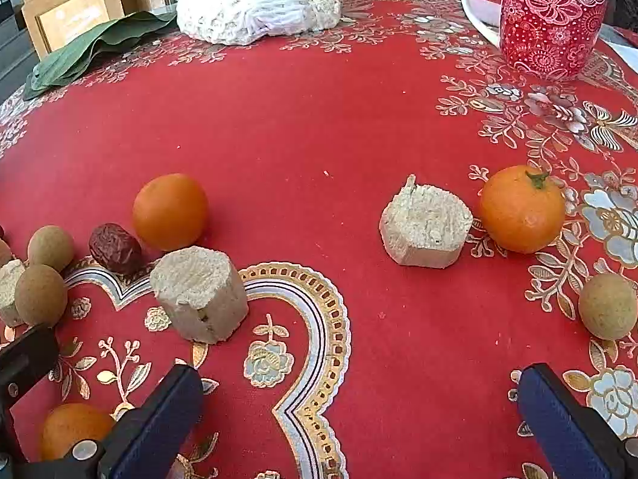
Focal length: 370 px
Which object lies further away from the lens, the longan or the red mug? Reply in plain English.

The red mug is farther.

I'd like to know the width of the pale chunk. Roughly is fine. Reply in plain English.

Roughly 3 cm.

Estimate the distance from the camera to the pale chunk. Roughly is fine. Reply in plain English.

About 13 cm from the camera.

